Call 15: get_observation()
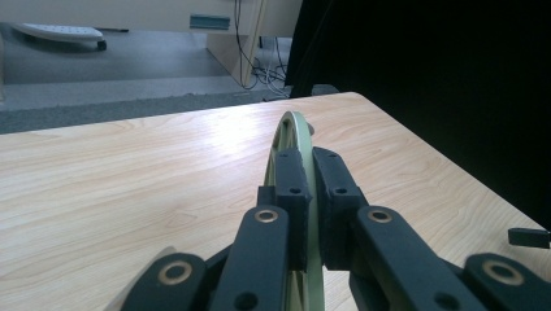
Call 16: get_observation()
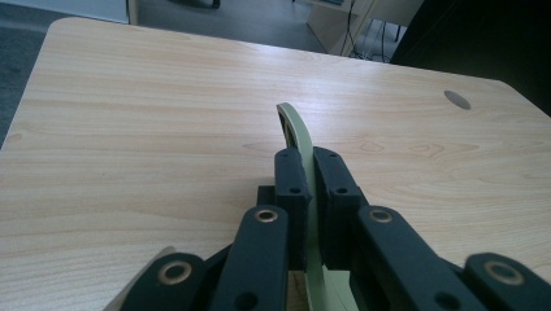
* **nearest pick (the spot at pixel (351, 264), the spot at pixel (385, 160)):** the spot at pixel (351, 264)
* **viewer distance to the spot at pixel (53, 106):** 21.0cm
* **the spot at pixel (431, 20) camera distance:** 132.0cm
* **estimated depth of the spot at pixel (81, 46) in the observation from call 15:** 160.7cm
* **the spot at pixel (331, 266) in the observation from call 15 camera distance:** 8.2cm
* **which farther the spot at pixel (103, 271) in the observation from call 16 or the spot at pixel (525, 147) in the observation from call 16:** the spot at pixel (525, 147) in the observation from call 16
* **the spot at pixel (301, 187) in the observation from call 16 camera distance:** 8.2cm
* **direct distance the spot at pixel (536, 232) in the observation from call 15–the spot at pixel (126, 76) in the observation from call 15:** 168.4cm
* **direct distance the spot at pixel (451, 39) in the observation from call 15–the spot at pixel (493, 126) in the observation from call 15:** 32.7cm
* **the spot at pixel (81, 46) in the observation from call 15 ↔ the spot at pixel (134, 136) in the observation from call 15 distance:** 166.6cm
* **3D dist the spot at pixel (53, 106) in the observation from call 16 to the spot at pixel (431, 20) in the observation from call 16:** 155.5cm
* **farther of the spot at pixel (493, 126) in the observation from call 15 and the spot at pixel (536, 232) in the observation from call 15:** the spot at pixel (493, 126) in the observation from call 15
